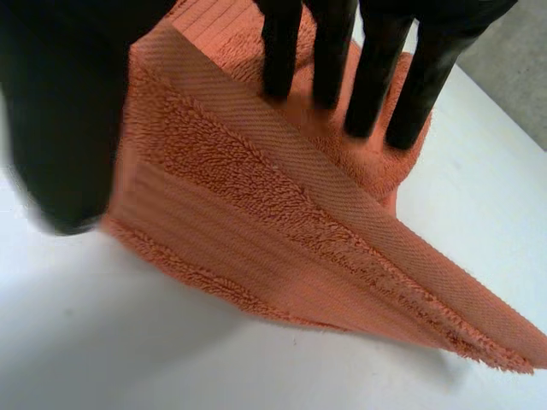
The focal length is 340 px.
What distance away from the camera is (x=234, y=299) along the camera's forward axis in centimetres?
15.2

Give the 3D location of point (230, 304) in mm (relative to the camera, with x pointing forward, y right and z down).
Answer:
(154, -18, 47)

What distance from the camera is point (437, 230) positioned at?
0.276 m

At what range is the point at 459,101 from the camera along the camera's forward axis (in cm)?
50.6

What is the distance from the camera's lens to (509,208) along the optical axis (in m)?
0.366

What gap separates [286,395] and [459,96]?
53.4cm

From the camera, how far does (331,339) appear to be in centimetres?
17.2

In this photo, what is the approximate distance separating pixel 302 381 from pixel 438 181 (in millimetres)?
247

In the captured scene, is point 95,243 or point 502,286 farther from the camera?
point 502,286

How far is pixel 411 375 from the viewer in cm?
18.3

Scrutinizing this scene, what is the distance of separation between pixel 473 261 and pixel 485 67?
50.9cm

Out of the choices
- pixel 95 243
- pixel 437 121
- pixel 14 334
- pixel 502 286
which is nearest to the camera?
pixel 14 334

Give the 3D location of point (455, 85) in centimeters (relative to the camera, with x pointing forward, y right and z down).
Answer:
(54.1, 29.9, -18.9)

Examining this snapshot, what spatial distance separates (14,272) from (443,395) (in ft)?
0.716

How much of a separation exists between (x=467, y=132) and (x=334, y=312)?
384 mm

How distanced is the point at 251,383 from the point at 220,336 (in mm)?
24

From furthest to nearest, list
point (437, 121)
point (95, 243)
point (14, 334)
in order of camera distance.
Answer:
point (437, 121) > point (95, 243) > point (14, 334)

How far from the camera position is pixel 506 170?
0.430 m

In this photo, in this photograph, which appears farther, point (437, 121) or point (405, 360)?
point (437, 121)

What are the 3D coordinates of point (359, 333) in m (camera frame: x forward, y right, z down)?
(0.182, 0.048, 0.071)

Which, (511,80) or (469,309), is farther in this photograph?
(511,80)

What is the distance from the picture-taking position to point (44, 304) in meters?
0.127

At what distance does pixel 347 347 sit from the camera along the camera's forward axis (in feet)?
0.572
